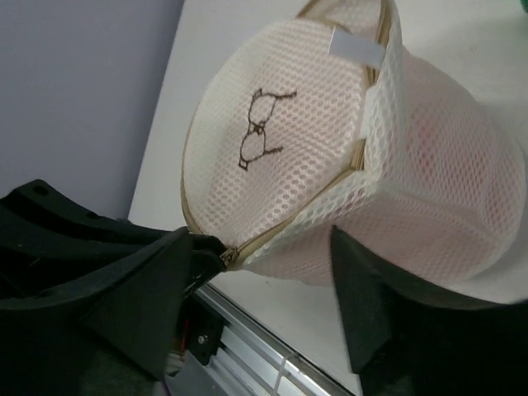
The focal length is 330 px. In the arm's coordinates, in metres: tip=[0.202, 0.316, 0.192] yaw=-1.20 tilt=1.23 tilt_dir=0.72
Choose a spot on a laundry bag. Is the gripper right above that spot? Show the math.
Laundry bag: pixel (323, 128)
Going straight down, the gripper lands at: (283, 238)
Offset right in the picture ≈ 0.017 m
Offset up in the picture ≈ 0.059 m
Picture right, in the arm's axes = (cos(yaw), sin(yaw)) = (cos(-1.20), sin(-1.20)) = (0.362, -0.932)
Picture up, in the arm's axes = (-sin(yaw), cos(yaw)) = (0.932, 0.362)
Move = offset right * picture right + offset up * picture up = 0.017 * (0.362, -0.932) + 0.059 * (0.932, 0.362) = (0.061, 0.006) m
Goal = tip + move = (0.202, 0.316) + (0.061, 0.006) = (0.263, 0.322) m
Length of the move = sqrt(0.061^2 + 0.006^2) = 0.061 m
Lined up (within 0.02 m)? 0.061 >= 0.02, so no
